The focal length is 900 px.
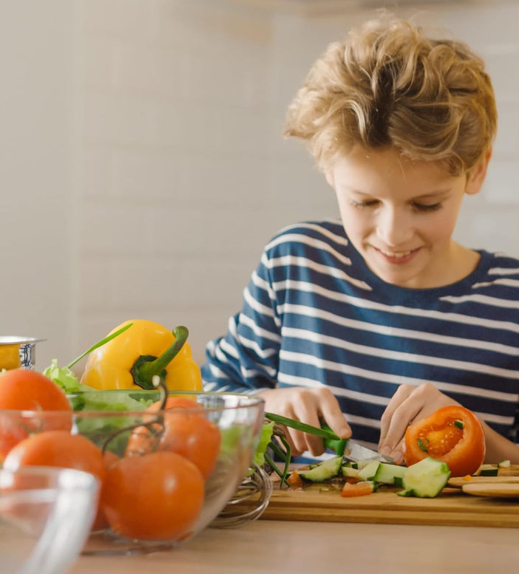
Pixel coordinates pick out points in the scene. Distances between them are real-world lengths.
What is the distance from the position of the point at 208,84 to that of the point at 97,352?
1.57 m

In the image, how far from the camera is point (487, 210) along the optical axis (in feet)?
7.96

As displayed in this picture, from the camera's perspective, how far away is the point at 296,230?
67.0 inches

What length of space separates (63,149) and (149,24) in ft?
1.38

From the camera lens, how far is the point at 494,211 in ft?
7.93

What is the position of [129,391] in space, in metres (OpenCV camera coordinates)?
(-0.12, 0.09, 0.81)

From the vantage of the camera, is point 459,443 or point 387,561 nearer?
point 387,561

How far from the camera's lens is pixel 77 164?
7.18 ft

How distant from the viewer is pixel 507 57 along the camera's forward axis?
7.76ft

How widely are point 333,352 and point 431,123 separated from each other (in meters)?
0.47

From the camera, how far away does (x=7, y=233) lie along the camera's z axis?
206 centimetres

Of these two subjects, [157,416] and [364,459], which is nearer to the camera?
[157,416]

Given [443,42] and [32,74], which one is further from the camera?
[32,74]

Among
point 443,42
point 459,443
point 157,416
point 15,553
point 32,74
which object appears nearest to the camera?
point 15,553

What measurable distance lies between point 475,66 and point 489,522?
873 millimetres

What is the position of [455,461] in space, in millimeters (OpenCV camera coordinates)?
(211, 188, 971)

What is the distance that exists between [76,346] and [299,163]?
34.8 inches

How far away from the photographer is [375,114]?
4.28ft

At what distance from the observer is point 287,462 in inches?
35.8

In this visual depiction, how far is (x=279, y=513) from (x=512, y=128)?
180 centimetres

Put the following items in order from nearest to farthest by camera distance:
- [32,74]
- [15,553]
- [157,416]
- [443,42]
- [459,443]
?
[15,553] < [157,416] < [459,443] < [443,42] < [32,74]

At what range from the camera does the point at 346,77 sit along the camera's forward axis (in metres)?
1.36

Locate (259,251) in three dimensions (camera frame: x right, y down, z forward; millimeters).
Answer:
(1, -102, 2589)
